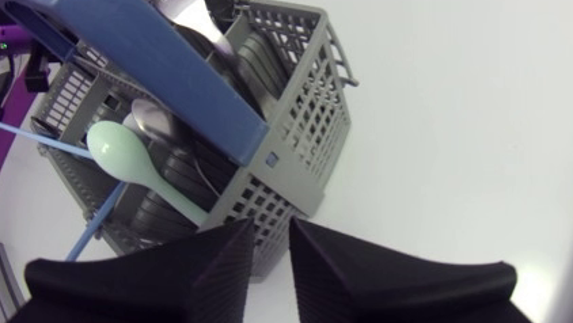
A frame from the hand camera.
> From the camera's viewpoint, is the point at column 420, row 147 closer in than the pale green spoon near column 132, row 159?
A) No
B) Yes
A) No
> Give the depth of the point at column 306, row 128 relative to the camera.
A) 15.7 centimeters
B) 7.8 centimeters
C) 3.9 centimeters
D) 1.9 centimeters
A) 15.7 centimeters
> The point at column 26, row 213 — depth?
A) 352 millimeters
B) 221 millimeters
A) 352 millimeters
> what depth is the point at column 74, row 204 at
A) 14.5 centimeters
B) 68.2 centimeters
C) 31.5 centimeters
C) 31.5 centimeters
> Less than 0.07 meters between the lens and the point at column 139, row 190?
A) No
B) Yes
A) No
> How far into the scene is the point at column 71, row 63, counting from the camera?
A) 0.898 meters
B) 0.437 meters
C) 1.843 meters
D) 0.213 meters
D) 0.213 meters
